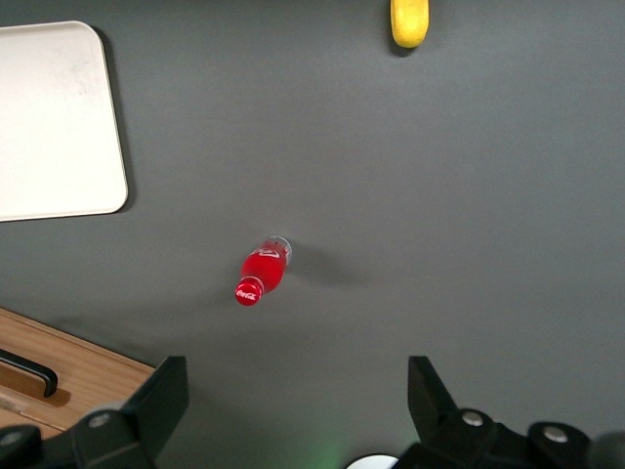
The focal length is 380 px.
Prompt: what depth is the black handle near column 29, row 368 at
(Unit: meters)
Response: 0.506 meters

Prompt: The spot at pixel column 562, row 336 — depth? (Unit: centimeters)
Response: 60.5 centimeters

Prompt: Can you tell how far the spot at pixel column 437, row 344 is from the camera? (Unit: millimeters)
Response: 612 millimeters

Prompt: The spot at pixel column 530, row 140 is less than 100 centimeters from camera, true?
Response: yes

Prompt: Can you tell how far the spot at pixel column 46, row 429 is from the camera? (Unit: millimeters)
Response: 462 millimeters

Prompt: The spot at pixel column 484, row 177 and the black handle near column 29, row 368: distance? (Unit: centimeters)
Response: 69.7 centimeters

